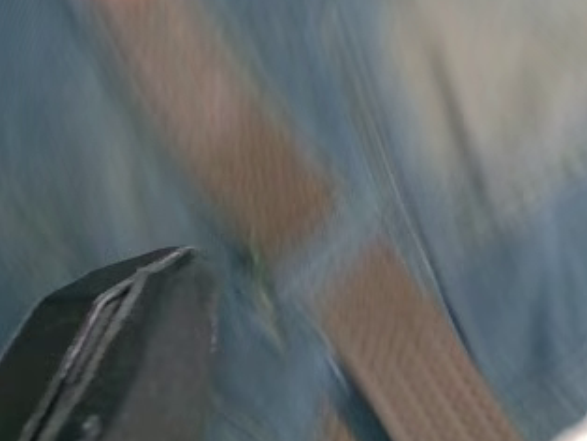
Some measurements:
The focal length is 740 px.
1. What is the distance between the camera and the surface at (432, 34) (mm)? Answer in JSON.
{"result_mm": 206}
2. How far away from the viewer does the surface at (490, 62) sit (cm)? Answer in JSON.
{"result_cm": 22.2}
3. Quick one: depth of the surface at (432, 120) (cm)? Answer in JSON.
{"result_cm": 19.5}
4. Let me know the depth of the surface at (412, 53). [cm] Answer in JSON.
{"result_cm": 19.9}
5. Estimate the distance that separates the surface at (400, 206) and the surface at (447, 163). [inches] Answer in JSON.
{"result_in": 0.8}
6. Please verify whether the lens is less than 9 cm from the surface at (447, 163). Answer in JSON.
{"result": false}
